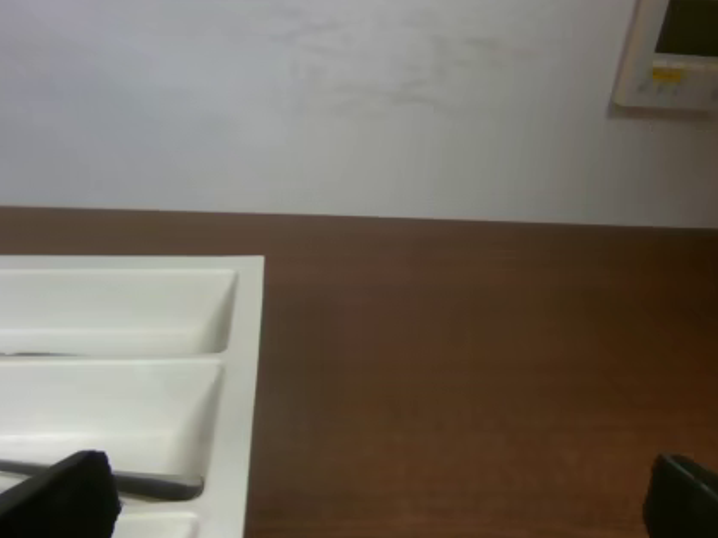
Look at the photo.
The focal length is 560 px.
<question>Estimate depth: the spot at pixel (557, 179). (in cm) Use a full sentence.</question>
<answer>Looking through the camera, the spot at pixel (557, 179) is about 62.7 centimetres away.</answer>
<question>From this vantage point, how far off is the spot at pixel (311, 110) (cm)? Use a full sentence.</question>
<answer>The range from the camera to the spot at pixel (311, 110) is 57.6 centimetres.</answer>
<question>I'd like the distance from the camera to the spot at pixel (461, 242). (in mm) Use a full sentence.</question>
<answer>The estimated depth of the spot at pixel (461, 242) from the camera is 590 millimetres.</answer>
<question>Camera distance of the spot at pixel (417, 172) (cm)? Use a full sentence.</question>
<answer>Looking through the camera, the spot at pixel (417, 172) is about 61.5 centimetres away.</answer>
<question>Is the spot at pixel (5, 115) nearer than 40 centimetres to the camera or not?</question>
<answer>no</answer>
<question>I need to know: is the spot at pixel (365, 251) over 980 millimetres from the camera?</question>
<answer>no</answer>
